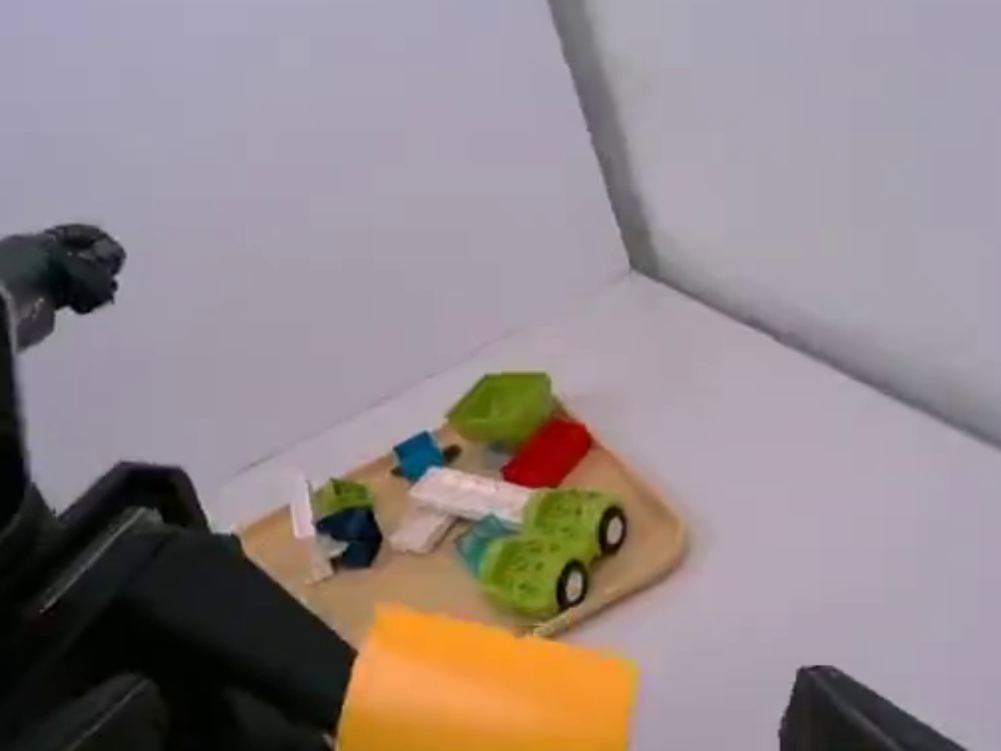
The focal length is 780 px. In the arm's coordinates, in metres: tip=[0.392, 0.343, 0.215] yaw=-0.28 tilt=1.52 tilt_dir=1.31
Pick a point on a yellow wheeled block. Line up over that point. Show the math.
Yellow wheeled block: at (480, 736)
Going straight down, the gripper lands at: (477, 714)
Gap right in the picture ≈ 0.003 m
Gap up in the picture ≈ -0.008 m
Picture right, in the arm's axes = (cos(yaw), sin(yaw)) = (cos(-0.28), sin(-0.28)) = (0.961, -0.276)
Picture up, in the arm's axes = (-sin(yaw), cos(yaw)) = (0.276, 0.961)
Move = gap right × picture right + gap up × picture up = 0.003 × (0.961, -0.276) + (-0.008) × (0.276, 0.961) = (0.001, -0.009) m
Goal = tip + move = (0.392, 0.343) + (0.001, -0.009) = (0.393, 0.334) m
Length of the move = √(0.001² + (-0.009)²) = 0.009 m
Already lined up (within 0.02 m)? 0.009 < 0.02, so yes
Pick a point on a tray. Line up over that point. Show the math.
Tray: at (426, 582)
Going straight down, the gripper lands at: (477, 714)
Gap right in the picture ≈ -0.126 m
Gap up in the picture ≈ 0.340 m
Picture right, in the arm's axes = (cos(yaw), sin(yaw)) = (cos(-0.28), sin(-0.28)) = (0.961, -0.276)
Picture up, in the arm's axes = (-sin(yaw), cos(yaw)) = (0.276, 0.961)
Move = gap right × picture right + gap up × picture up = -0.126 × (0.961, -0.276) + 0.340 × (0.276, 0.961) = (-0.027, 0.362) m
Goal = tip + move = (0.392, 0.343) + (-0.027, 0.362) = (0.365, 0.705) m
Length of the move = √((-0.027)² + 0.362²) = 0.363 m
Already lined up (within 0.02 m)? 0.363 ≥ 0.02, so no
